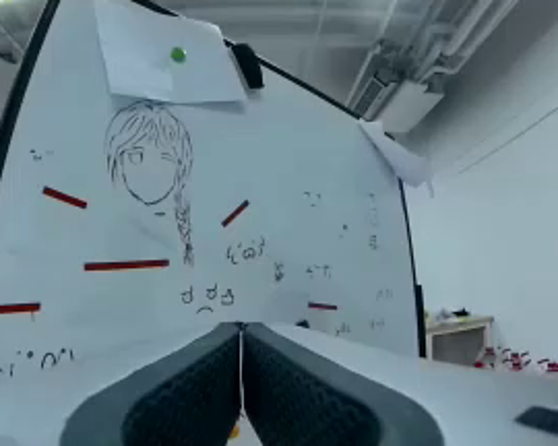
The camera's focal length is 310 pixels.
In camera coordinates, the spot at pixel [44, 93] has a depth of 34.8 cm.
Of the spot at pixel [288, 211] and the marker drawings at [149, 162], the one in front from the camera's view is the marker drawings at [149, 162].
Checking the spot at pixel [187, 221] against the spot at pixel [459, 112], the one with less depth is the spot at pixel [187, 221].
